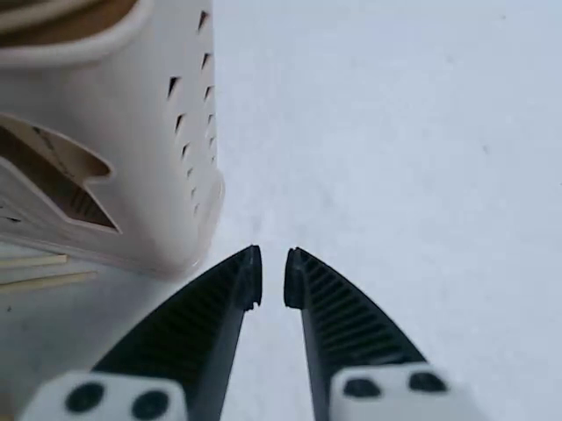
pixel (248, 399) depth from viewpoint (metres):
0.19
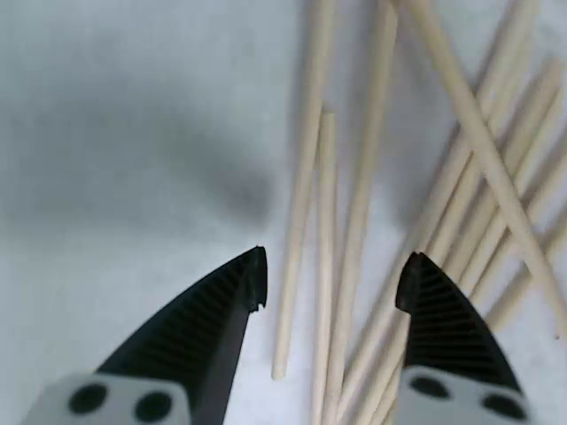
pixel (58, 266) depth from viewpoint (metres):
0.15
